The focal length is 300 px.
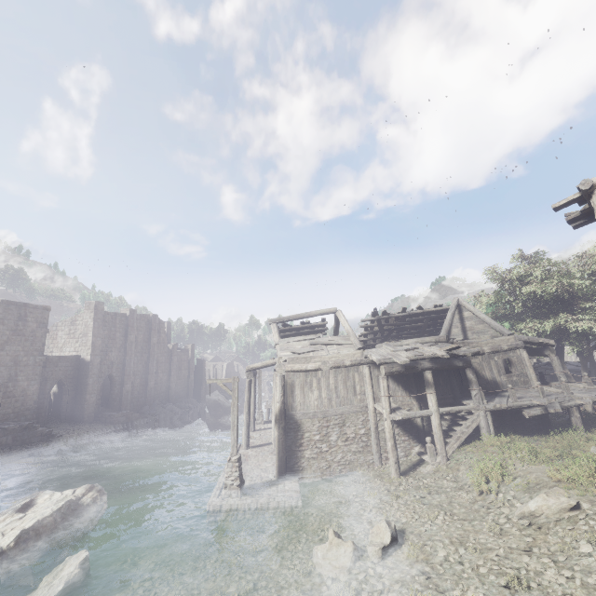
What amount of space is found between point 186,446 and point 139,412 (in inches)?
661

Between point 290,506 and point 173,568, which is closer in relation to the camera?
point 173,568

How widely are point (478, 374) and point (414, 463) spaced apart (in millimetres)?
6311

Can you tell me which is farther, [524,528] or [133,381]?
[133,381]

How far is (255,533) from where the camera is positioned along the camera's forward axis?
36.5 ft

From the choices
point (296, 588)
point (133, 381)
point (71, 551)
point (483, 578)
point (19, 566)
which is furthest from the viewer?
point (133, 381)

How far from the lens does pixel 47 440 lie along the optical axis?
24562 millimetres

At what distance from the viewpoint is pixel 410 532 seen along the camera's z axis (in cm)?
934

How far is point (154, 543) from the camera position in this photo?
11.2 metres

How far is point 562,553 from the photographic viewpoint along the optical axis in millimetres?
6980

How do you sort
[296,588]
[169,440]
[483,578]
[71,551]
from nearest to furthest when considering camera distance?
[483,578] < [296,588] < [71,551] < [169,440]

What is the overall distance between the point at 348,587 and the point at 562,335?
908 inches

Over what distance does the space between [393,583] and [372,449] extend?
341 inches

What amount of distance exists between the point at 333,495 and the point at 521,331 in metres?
22.4

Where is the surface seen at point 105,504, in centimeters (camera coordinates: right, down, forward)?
(-961, 1031, 1489)

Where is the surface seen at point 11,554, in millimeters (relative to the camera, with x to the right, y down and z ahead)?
(-8363, 7493, 8703)

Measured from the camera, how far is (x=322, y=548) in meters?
8.77

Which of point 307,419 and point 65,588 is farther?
point 307,419

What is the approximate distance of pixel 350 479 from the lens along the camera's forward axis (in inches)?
586

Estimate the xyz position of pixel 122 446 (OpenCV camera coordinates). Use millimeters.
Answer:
(-15141, 12811, 25703)

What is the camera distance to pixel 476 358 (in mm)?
17297

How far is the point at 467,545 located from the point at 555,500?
8.95 ft

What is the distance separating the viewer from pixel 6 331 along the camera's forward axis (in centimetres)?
2425
